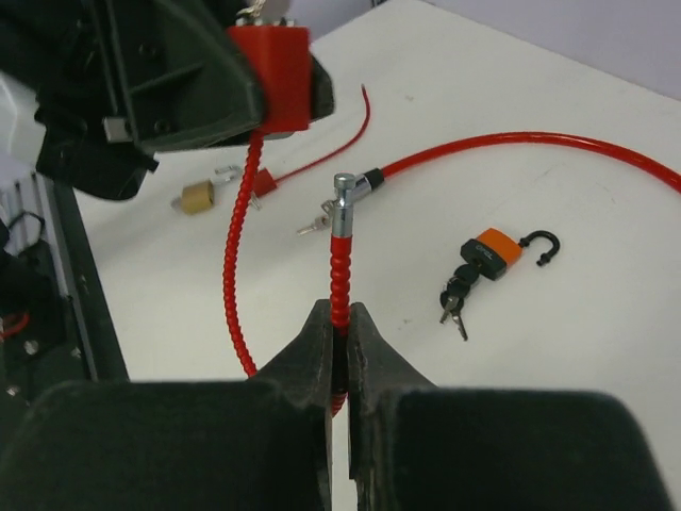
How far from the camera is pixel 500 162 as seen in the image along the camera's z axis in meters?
0.499

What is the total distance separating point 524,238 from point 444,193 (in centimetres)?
11.1

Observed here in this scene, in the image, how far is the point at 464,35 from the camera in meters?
0.675

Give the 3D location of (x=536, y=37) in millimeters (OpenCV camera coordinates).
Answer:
(287, -332, 614)

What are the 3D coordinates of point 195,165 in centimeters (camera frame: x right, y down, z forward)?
(-22.5, -14.3, 62.7)

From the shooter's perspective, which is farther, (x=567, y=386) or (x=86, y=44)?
(x=567, y=386)

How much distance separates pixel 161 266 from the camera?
0.519 metres

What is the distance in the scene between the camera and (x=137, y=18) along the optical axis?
6.21 inches

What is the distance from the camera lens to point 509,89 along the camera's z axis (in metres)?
0.574

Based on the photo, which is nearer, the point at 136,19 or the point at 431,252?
the point at 136,19

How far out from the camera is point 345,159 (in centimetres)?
56.1

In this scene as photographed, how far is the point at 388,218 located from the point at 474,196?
0.100 meters

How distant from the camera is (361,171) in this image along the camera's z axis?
540mm

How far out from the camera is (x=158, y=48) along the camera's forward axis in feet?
0.533

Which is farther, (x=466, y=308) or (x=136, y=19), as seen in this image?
(x=466, y=308)

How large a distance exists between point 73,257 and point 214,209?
210mm

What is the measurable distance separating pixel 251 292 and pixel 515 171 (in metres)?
0.335

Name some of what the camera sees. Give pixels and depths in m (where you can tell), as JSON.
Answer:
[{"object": "lock", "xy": [271, 64], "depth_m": 0.121}, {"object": "thin red wire", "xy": [361, 134]}, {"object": "ribbed red cable", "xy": [231, 256]}, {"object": "orange padlock", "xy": [492, 252], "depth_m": 0.400}, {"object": "white table", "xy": [553, 319], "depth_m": 0.375}, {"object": "small brass padlock", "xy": [197, 197], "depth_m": 0.556}]
